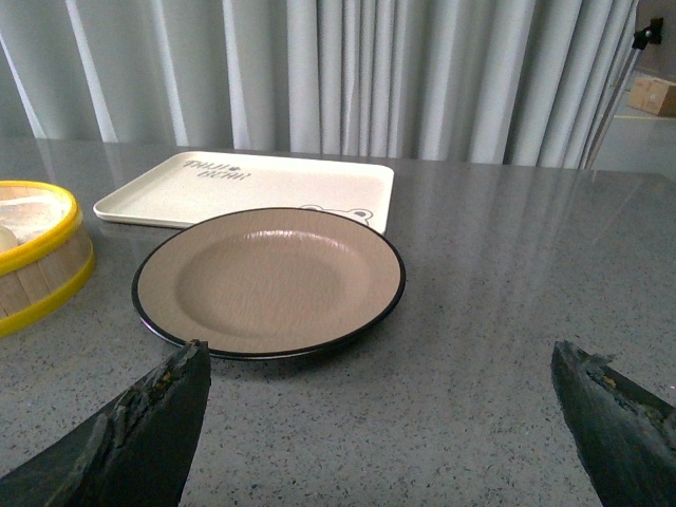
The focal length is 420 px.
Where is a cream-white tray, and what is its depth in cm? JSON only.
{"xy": [255, 185], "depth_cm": 64.4}
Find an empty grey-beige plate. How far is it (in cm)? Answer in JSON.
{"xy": [269, 279], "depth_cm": 38.5}
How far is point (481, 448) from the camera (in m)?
0.261
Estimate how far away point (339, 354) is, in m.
0.330
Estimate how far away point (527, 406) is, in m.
0.290
